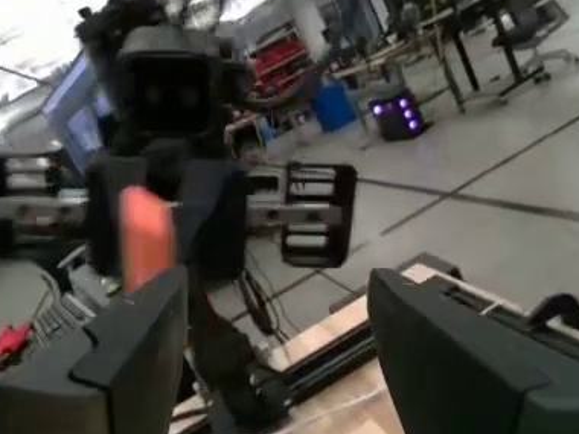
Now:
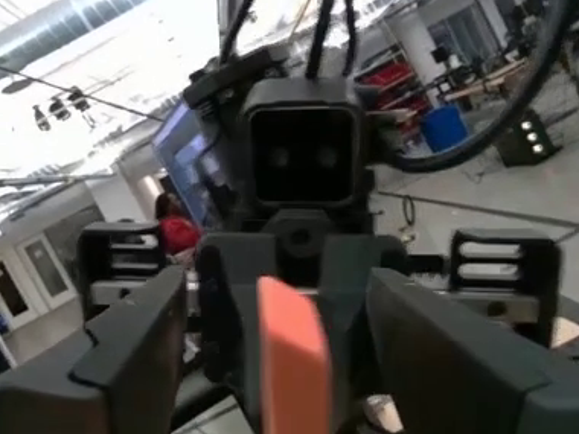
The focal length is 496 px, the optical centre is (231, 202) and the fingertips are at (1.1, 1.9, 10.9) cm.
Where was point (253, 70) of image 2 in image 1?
[141, 10]
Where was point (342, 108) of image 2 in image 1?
[202, 58]
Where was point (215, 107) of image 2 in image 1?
[104, 42]
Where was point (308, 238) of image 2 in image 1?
[174, 162]
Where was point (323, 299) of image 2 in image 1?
[183, 209]
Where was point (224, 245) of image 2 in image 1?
[106, 166]
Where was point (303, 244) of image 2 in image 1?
[170, 167]
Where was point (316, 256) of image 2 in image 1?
[179, 177]
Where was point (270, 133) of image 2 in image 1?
[146, 74]
